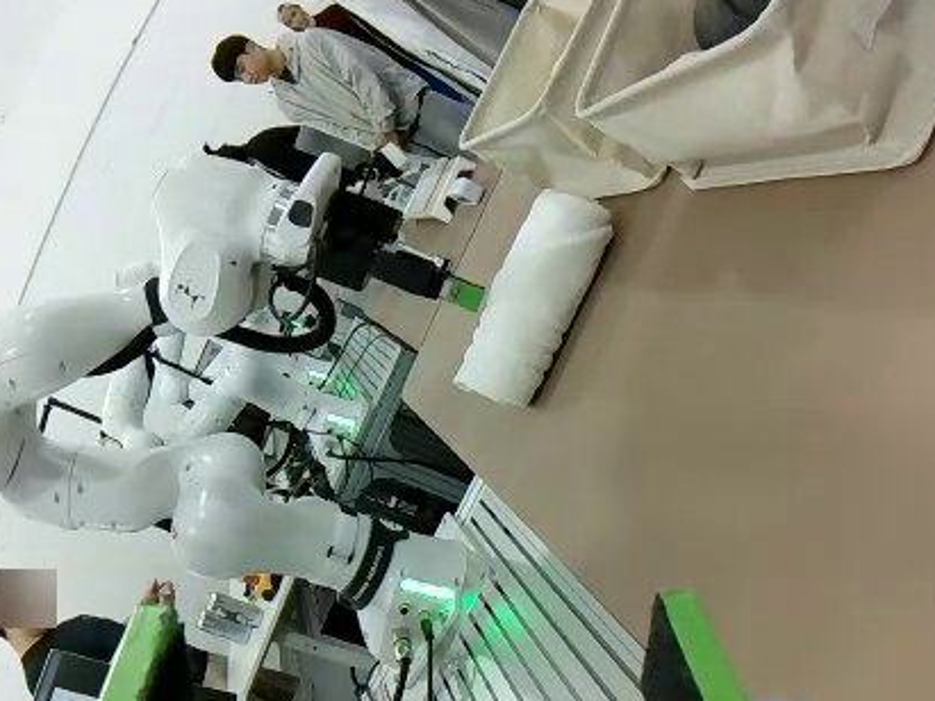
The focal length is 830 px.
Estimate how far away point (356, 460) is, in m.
2.115
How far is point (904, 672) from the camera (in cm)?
29.7
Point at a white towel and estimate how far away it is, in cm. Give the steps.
Location: (535, 294)
Endpoints: (484, 397), (583, 199)
Apparent size = √((583 - 484)² + (397 - 199)²) = 221 px
Physical size ≈ 20.5 cm
Distance = focal length × physical size / apparent size = 830 × 20.5 / 221 = 77.0 cm
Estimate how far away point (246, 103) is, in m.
4.306
